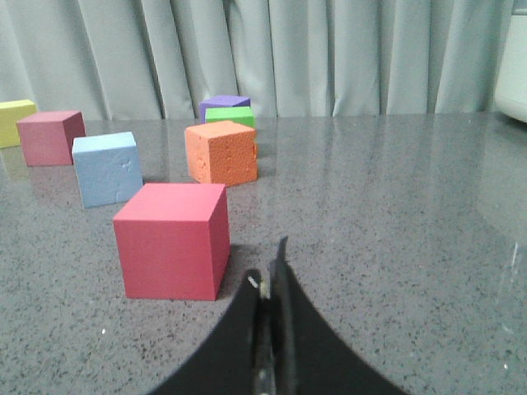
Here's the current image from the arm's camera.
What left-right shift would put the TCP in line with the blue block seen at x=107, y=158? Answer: left 15.9 centimetres
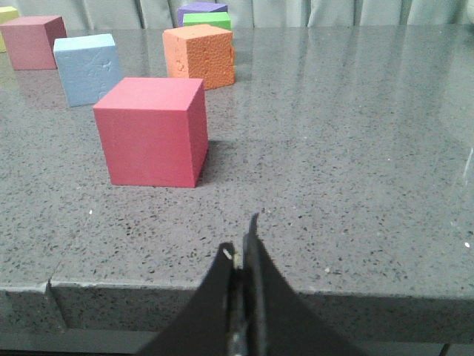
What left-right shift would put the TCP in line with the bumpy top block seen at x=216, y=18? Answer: left 3.0 centimetres
